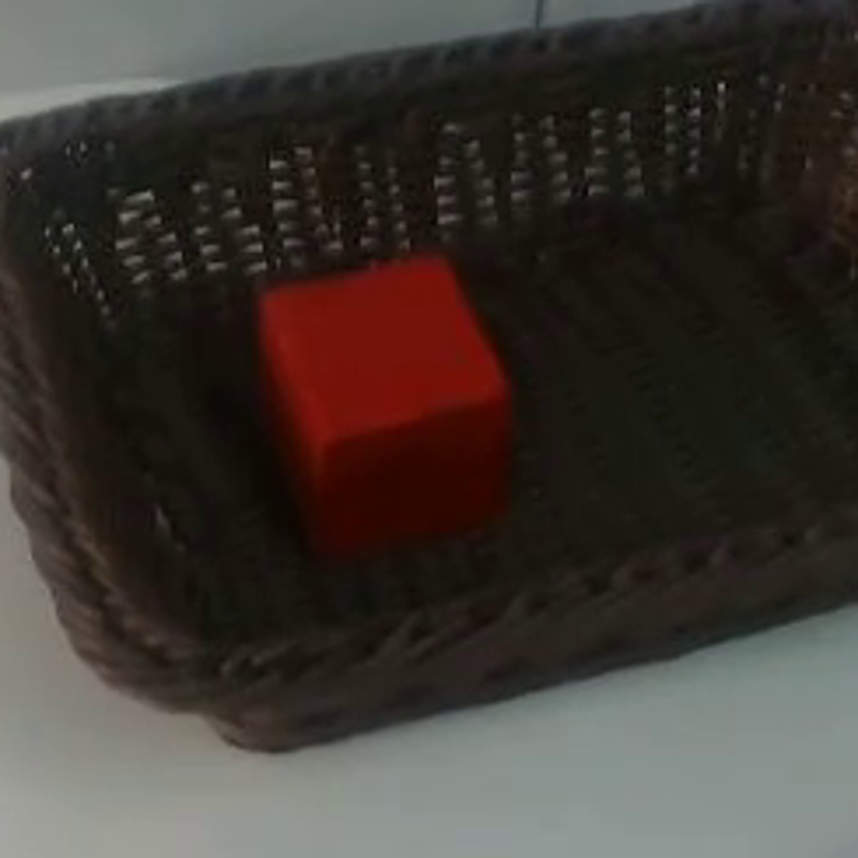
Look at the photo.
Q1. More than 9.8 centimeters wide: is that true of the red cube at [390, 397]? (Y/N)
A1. N

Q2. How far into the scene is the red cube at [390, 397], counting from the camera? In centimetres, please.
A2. 51.2 centimeters

